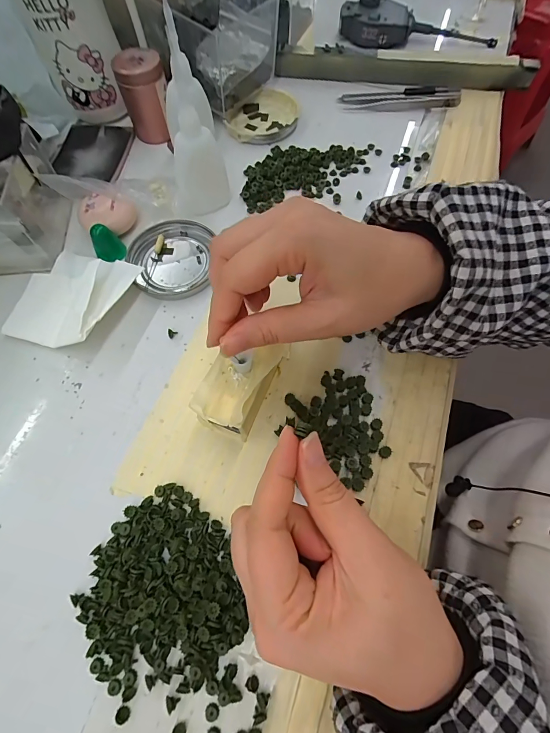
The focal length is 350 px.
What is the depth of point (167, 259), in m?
0.297
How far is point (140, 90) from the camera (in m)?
0.328
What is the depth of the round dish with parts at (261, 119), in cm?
38.3
